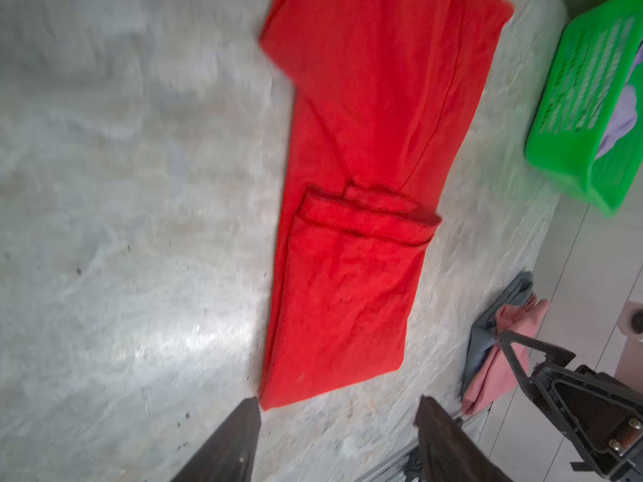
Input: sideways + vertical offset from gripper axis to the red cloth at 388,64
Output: right 4.2 centimetres and up 11.9 centimetres
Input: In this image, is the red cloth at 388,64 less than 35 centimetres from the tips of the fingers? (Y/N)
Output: Y
